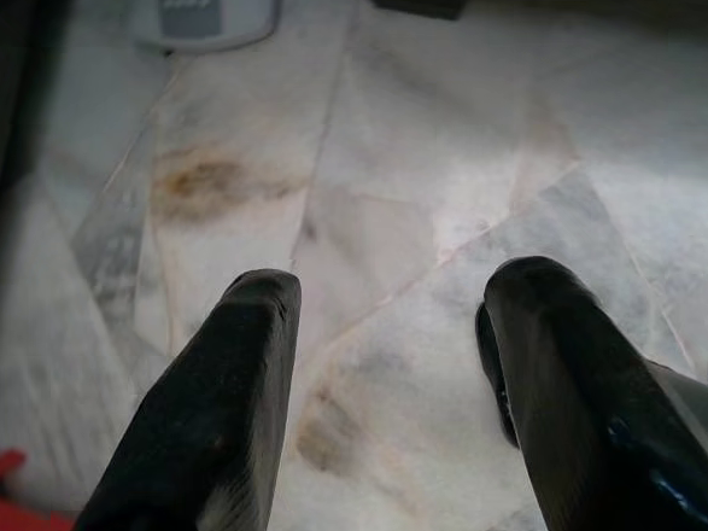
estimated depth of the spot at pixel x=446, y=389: 63 cm.
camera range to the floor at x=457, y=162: 64 cm.
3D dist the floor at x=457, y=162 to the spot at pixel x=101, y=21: 67 cm.
